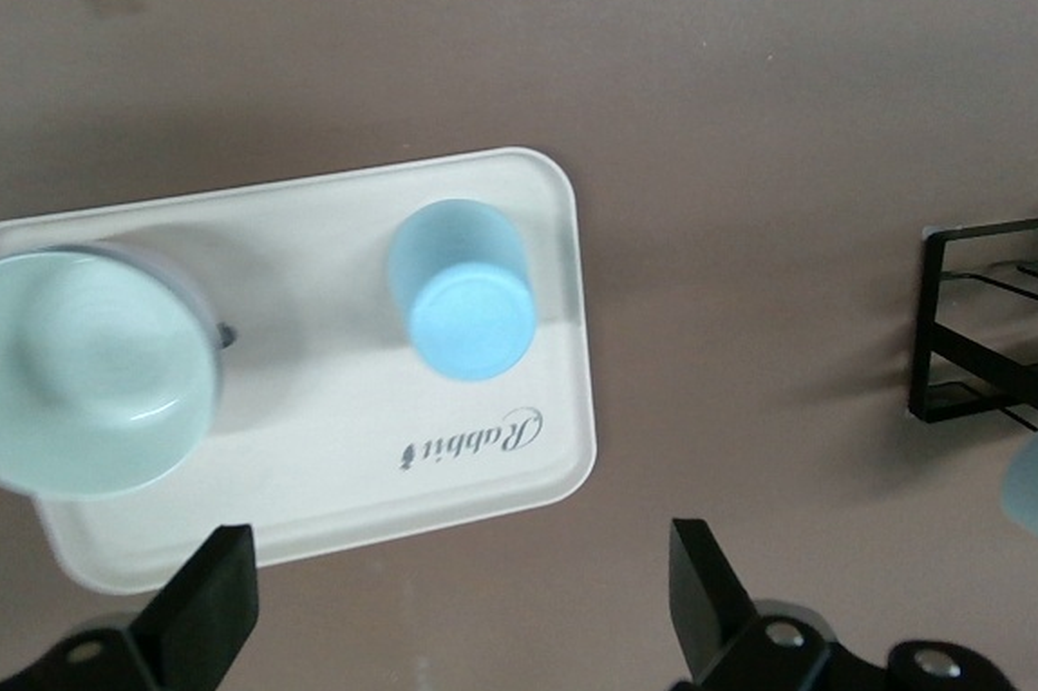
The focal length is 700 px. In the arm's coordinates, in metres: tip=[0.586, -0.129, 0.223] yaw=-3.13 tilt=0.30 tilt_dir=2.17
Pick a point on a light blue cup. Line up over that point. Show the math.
Light blue cup: pixel (458, 270)
Where the gripper would land: (428, 313)
Offset right in the image ≈ 0.013 m
Offset up in the image ≈ 0.017 m
Image right, in the arm's axes = (cos(yaw), sin(yaw)) = (cos(-3.13), sin(-3.13)) = (-1.000, -0.012)
Image up, in the arm's axes = (-sin(yaw), cos(yaw)) = (0.012, -1.000)
Move = offset right × image right + offset up × image up = 0.013 × (-1.000, -0.012) + 0.017 × (0.012, -1.000) = (-0.013, -0.017) m
Goal = tip + move = (0.586, -0.129) + (-0.013, -0.017) = (0.573, -0.146) m
Distance to move = √((-0.013)² + (-0.017)²) = 0.021 m
Lined up already (within 0.02 m)? 0.021 ≥ 0.02, so no
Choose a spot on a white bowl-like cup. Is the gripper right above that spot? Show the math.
White bowl-like cup: pixel (73, 357)
Where the gripper would land: (428, 313)
Offset right in the image ≈ -0.174 m
Offset up in the image ≈ -0.038 m
Image right, in the arm's axes = (cos(yaw), sin(yaw)) = (cos(-3.13), sin(-3.13)) = (-1.000, -0.012)
Image up, in the arm's axes = (-sin(yaw), cos(yaw)) = (0.012, -1.000)
Move = offset right × image right + offset up × image up = -0.174 × (-1.000, -0.012) + (-0.038) × (0.012, -1.000) = (0.174, 0.040) m
Goal = tip + move = (0.586, -0.129) + (0.174, 0.040) = (0.760, -0.089) m
Distance to move = √(0.174² + 0.040²) = 0.179 m
Lined up (within 0.02 m)? 0.179 ≥ 0.02, so no
